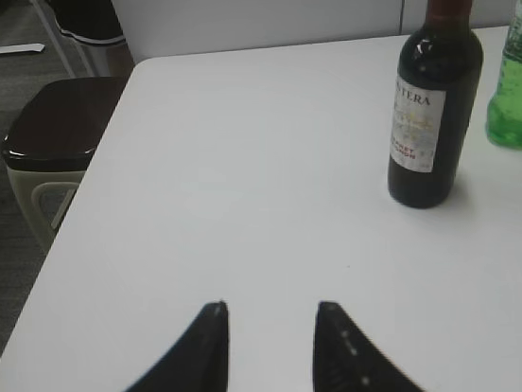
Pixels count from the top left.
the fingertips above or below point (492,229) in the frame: below
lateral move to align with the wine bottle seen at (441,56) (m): 0.130 right
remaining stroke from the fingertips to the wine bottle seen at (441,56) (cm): 26.8
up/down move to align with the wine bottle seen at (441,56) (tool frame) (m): 0.059 up
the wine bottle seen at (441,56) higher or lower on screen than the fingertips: higher
